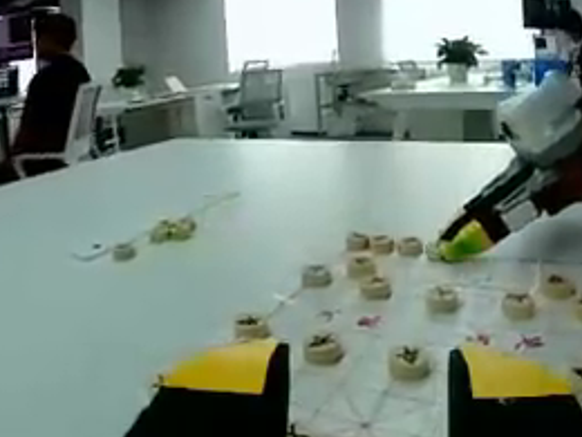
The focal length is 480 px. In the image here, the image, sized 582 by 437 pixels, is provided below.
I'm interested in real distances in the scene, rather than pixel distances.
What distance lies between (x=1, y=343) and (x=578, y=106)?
56.6 centimetres

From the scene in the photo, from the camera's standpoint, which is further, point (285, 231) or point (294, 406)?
point (285, 231)

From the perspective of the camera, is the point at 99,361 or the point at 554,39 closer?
the point at 99,361

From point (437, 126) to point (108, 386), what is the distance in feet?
9.677

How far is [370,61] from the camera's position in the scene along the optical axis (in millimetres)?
4856

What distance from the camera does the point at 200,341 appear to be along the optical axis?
0.362m

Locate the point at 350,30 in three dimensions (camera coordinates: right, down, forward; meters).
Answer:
(0.628, -2.041, 4.876)

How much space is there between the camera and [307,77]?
5.127m

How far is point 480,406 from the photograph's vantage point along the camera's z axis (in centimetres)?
8.6

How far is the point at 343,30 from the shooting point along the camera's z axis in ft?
16.177

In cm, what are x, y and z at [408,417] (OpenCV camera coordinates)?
(6.4, 11.8, 25.5)

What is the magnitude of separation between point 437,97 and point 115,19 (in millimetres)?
5413

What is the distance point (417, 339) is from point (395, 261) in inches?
5.63

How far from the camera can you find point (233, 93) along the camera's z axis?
14.977 feet

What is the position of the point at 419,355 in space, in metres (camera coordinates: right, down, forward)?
(0.081, 0.091, 0.294)

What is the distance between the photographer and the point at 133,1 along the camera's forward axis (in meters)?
6.403

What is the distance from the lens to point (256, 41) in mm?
5584

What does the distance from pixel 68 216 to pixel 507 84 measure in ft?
7.276

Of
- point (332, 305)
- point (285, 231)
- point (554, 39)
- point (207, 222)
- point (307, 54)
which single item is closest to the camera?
point (332, 305)

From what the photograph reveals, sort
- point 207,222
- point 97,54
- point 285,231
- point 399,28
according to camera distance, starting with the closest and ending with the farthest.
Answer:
1. point 285,231
2. point 207,222
3. point 399,28
4. point 97,54

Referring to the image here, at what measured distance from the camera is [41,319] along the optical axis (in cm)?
39.7
